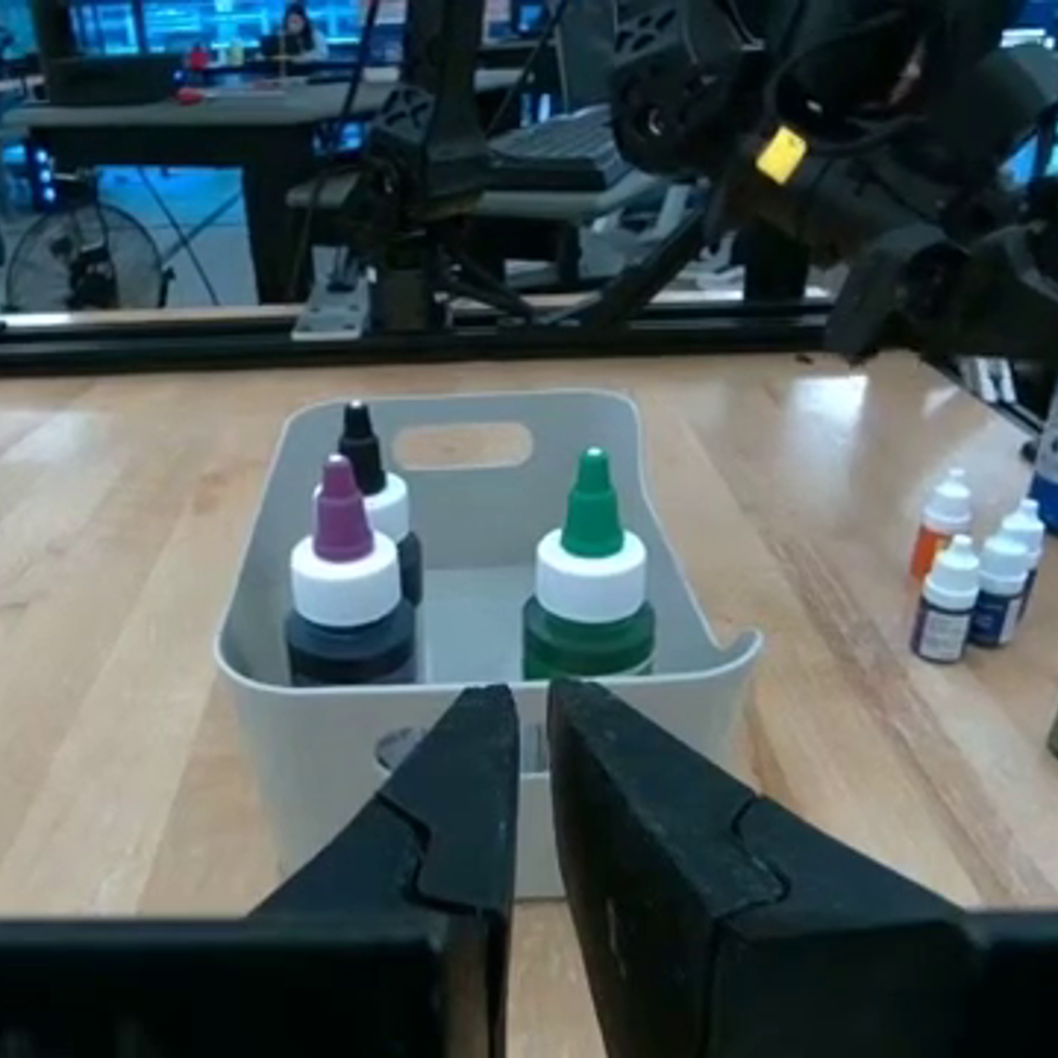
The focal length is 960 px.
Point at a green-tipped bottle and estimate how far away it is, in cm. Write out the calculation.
Location: (586, 612)
Opposite edges: (536, 562), (645, 562)
Span in pixels = 645 - 536 = 109 px
Real span ≈ 2.8 cm
Depth = focal length * real span / span in pixels = 960 * 2.8 / 109 = 24.7 cm
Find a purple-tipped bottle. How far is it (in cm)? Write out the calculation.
Location: (351, 612)
Opposite edges: (292, 570), (398, 570)
Span in pixels = 398 - 292 = 106 px
Real span ≈ 2.7 cm
Depth = focal length * real span / span in pixels = 960 * 2.7 / 106 = 24.5 cm
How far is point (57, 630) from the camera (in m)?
0.402
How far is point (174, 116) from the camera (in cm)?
107.2
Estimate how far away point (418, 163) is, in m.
0.626
